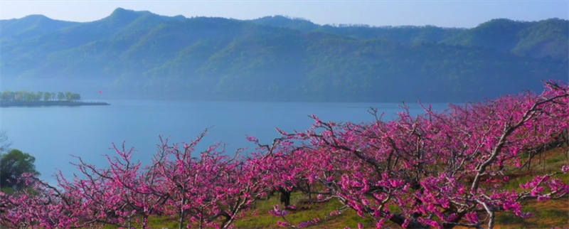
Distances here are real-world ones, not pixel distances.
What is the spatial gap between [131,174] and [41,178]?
145 ft

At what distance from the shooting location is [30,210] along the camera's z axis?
671 cm

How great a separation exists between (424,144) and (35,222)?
7426 millimetres

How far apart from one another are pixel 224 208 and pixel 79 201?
2823mm

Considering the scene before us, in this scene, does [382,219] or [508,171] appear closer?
[382,219]

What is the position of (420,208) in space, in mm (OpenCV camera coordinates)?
(1507, 1043, 4977)

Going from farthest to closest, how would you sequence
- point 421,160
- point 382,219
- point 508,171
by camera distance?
point 508,171 > point 421,160 > point 382,219

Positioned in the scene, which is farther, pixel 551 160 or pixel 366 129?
pixel 551 160

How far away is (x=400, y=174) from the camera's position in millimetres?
5871

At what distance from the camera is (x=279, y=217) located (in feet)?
35.7

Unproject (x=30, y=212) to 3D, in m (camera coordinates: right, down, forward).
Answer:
(-3.75, 1.46, 6.65)

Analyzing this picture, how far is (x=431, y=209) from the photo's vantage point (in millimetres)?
4742

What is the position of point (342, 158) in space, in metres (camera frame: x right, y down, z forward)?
(0.93, 0.71, 7.20)

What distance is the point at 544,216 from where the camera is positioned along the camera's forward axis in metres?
7.96

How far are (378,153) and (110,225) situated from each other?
8694 mm

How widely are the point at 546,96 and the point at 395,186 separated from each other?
355cm

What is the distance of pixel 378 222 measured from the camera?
16.5 ft

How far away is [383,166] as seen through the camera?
720 centimetres

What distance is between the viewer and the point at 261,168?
663 centimetres

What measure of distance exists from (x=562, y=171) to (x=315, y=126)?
2.97 metres

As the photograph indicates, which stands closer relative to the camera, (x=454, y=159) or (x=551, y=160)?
(x=454, y=159)

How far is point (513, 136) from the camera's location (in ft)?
31.5

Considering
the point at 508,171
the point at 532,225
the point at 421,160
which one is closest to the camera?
the point at 421,160
